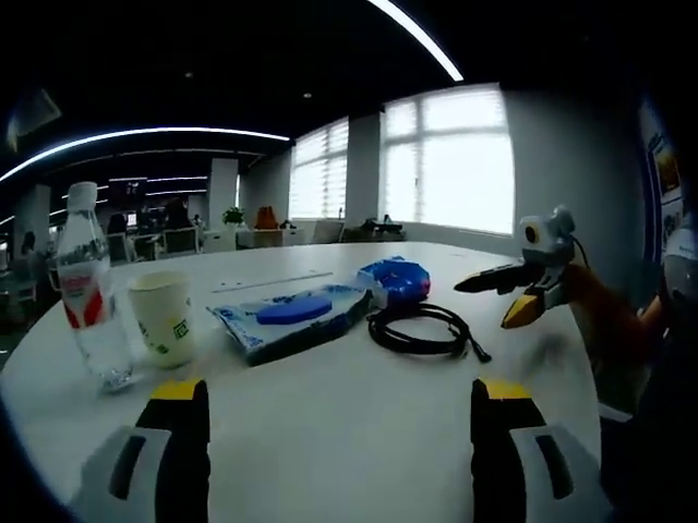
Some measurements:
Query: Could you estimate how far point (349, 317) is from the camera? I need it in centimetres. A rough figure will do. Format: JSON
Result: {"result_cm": 29}
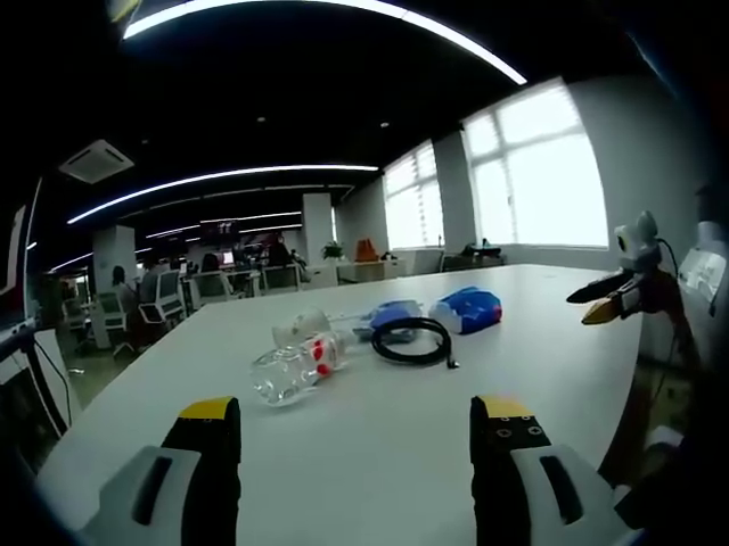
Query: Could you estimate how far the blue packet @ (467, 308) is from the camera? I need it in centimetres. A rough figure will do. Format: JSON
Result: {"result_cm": 43}
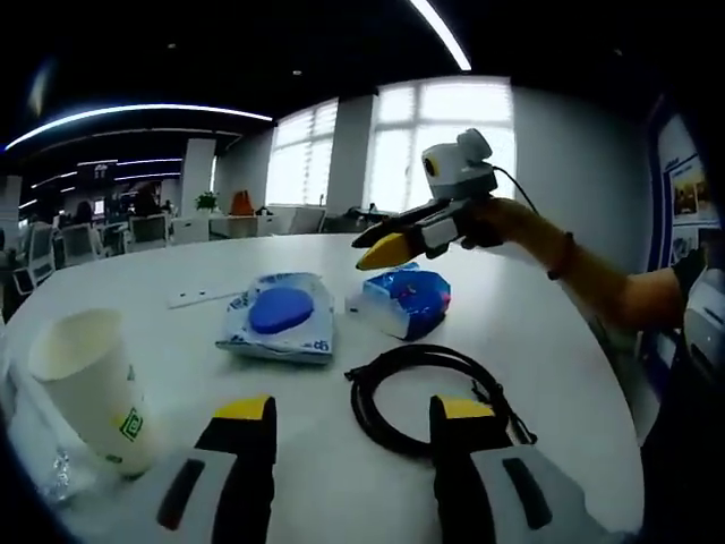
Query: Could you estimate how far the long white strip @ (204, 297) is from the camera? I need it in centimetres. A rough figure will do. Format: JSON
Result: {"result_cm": 31}
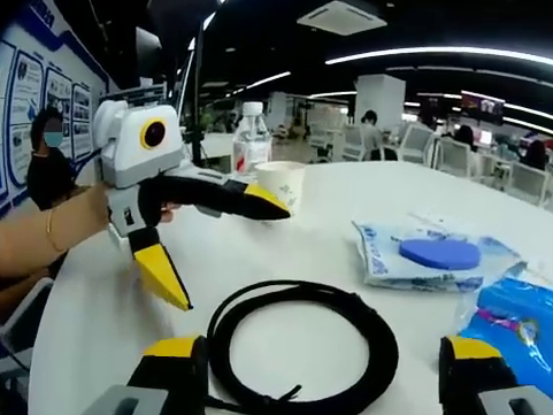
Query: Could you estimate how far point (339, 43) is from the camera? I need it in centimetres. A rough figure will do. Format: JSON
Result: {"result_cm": 379}
